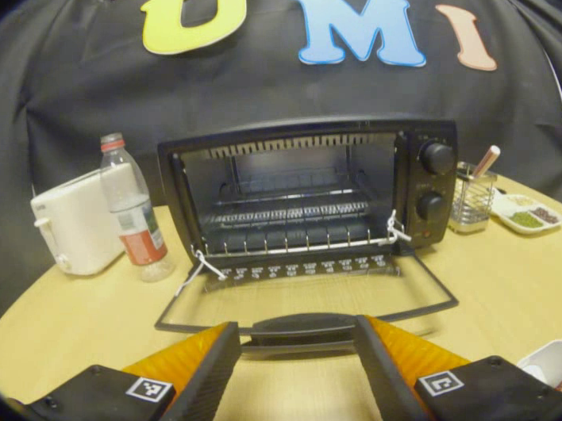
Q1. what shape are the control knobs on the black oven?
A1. The knobs are round.

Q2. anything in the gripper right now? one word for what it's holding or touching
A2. Nothing

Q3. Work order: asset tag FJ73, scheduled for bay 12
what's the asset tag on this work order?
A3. Asset tag FJ73

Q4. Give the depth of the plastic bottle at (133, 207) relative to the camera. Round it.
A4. Roughly 12 inches.

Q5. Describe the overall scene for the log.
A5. A black countertop oven with its door down sits on a light wood table in front of a dark cloth backdrop. A white appliance and a clear bottle with a red cap are on the left, with a metal mesh holder and a sectioned white tray on the right. Large colored letters hang on the backdrop above.

